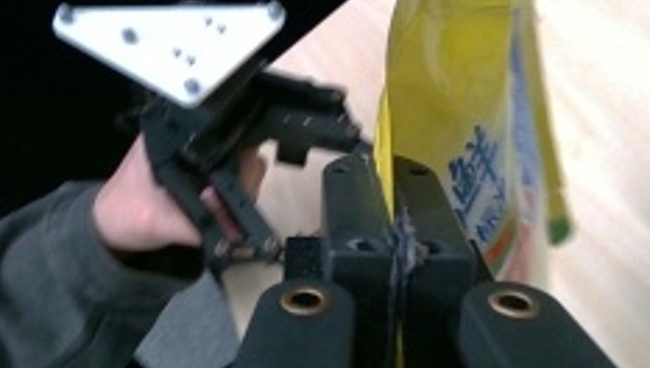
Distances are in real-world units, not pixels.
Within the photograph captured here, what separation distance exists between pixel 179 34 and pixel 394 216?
0.197m

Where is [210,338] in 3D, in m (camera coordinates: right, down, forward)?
(-0.248, 0.334, 1.324)

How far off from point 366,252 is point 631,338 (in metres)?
0.254

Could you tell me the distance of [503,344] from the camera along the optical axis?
6.6cm

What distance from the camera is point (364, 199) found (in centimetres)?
9.8

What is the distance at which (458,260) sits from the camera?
0.079 m

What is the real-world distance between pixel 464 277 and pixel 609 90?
31.7 cm

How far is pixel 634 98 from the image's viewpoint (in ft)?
1.122

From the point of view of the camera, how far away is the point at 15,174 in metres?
1.125

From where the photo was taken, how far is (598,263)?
0.310m

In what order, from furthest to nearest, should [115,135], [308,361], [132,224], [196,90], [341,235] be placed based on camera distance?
[115,135]
[132,224]
[196,90]
[341,235]
[308,361]

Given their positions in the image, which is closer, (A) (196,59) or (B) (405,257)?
(B) (405,257)

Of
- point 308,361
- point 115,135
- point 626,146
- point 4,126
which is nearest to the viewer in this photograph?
point 308,361

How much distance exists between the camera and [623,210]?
31.6 centimetres

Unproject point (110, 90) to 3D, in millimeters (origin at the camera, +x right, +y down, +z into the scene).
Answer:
(-394, -172, 1096)

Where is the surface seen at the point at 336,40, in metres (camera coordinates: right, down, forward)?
(0.009, -0.122, 0.511)

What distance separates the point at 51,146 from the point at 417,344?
1.169 metres

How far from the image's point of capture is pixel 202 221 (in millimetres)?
280

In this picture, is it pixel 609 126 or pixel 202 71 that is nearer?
pixel 202 71

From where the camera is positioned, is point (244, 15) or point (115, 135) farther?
point (115, 135)

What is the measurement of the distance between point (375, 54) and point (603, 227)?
22.8 cm

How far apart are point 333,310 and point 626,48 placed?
0.352m

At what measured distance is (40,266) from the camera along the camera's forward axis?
0.402 m
